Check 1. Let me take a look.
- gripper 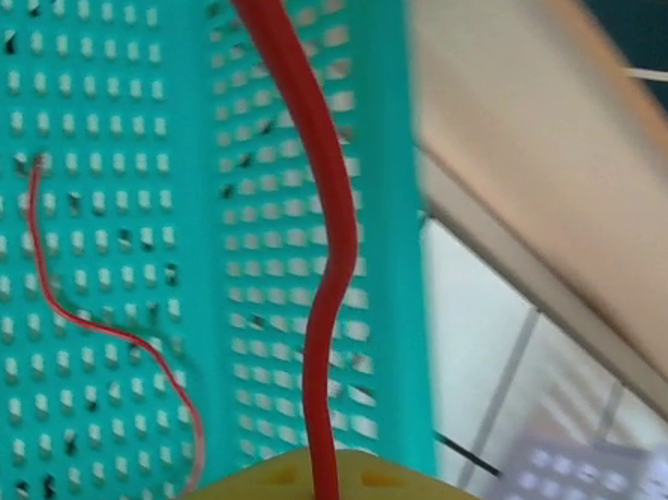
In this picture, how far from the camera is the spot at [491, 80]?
around 26.7 cm
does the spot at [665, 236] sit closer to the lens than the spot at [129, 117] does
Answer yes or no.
no
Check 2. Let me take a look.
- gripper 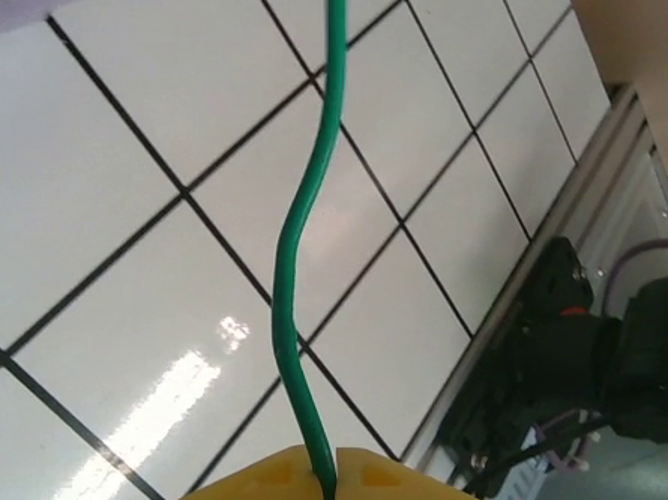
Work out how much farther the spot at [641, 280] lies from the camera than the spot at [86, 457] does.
around 35.1 cm
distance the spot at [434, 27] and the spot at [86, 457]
around 31.9 cm
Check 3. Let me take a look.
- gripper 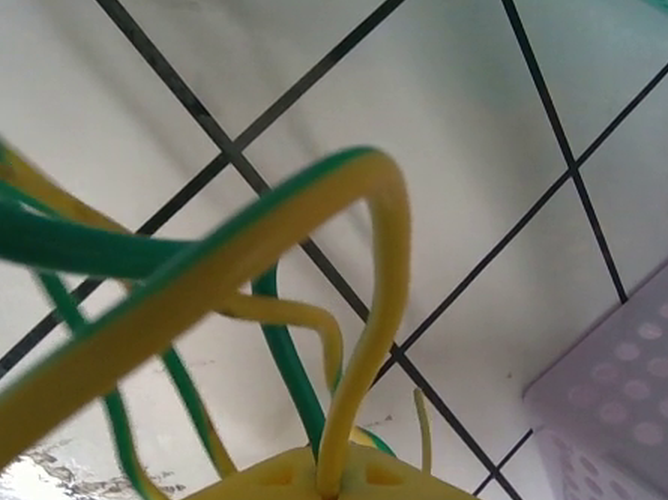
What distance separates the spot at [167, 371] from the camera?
around 16.8 cm
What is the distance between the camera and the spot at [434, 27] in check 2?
around 38.7 cm
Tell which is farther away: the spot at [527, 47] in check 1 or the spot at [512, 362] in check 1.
the spot at [512, 362] in check 1
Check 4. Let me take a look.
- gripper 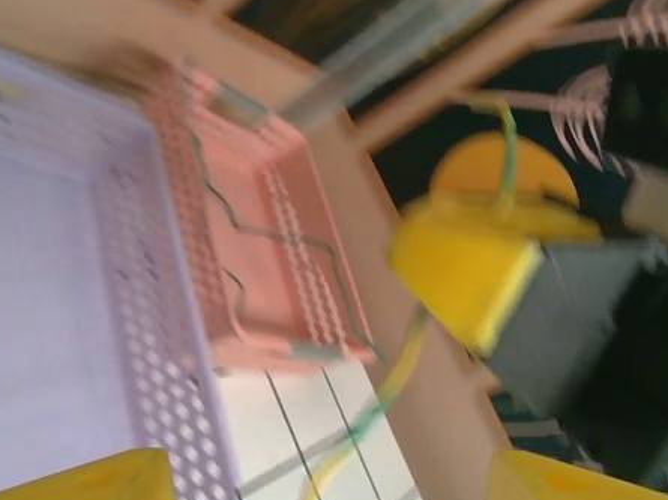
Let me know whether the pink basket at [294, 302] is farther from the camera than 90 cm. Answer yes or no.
no
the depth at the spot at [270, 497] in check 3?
around 7.4 cm
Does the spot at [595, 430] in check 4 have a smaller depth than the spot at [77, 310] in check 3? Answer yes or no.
no
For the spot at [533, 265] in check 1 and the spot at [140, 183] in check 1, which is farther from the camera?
the spot at [533, 265] in check 1
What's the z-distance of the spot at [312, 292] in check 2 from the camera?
around 31.2 cm
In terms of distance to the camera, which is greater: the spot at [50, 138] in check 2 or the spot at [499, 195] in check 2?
the spot at [499, 195] in check 2
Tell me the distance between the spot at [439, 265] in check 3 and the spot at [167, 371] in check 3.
around 10.0 cm
